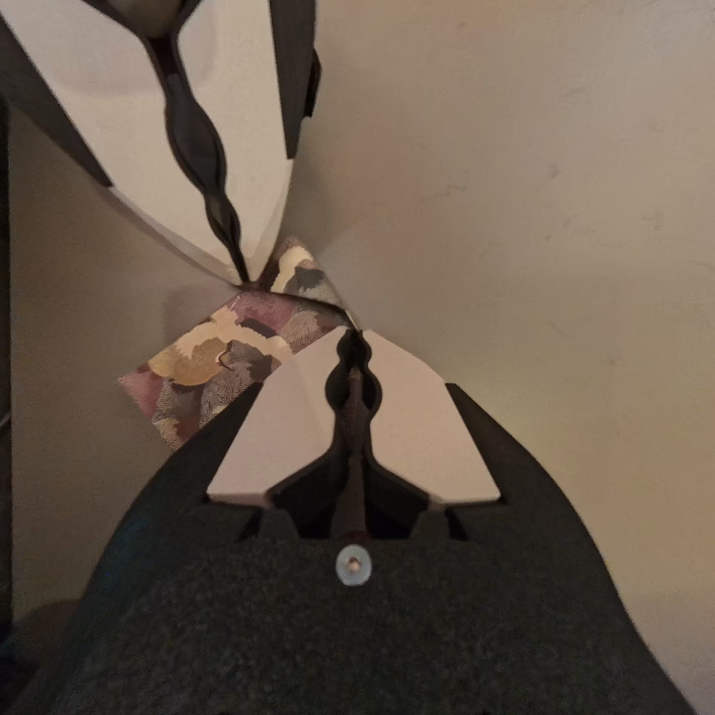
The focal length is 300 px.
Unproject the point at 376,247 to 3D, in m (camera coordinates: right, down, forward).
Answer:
(0.009, -0.055, 0.150)

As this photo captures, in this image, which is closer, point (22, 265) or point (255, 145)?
point (255, 145)

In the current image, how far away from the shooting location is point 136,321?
14.7 centimetres

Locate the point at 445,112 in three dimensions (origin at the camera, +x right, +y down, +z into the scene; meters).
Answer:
(0.046, -0.128, 0.157)

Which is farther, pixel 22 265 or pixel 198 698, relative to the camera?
pixel 22 265

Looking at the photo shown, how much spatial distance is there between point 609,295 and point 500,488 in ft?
0.450

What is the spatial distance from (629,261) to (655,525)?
12.5 centimetres

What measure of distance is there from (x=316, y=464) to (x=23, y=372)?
6.67 inches

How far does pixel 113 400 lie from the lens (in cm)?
14.3

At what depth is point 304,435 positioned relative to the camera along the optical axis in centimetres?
7.6

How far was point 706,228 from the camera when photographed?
150 mm

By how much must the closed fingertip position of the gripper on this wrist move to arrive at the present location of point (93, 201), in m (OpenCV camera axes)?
(-0.133, -0.069, 0.009)

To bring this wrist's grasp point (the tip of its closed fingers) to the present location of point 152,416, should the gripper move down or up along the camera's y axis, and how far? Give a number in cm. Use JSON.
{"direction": "down", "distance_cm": 3.9}

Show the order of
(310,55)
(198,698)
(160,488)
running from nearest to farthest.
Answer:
(198,698) < (160,488) < (310,55)

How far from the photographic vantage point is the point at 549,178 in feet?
0.503

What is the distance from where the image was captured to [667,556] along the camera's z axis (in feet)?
0.448

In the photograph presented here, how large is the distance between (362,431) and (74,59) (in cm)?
14.9

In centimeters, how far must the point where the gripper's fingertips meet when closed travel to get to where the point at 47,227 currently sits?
16.5

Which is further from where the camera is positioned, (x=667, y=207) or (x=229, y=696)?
(x=667, y=207)

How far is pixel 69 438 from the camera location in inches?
5.56

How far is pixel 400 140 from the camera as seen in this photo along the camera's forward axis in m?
0.155

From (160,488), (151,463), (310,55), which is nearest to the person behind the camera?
(160,488)

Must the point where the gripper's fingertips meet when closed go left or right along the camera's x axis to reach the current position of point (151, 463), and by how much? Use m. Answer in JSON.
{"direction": "left", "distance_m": 0.096}

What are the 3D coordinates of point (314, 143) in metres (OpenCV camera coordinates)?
(-0.022, -0.111, 0.155)

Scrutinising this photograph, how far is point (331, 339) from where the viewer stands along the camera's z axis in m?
0.116

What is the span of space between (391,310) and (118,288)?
0.135 meters
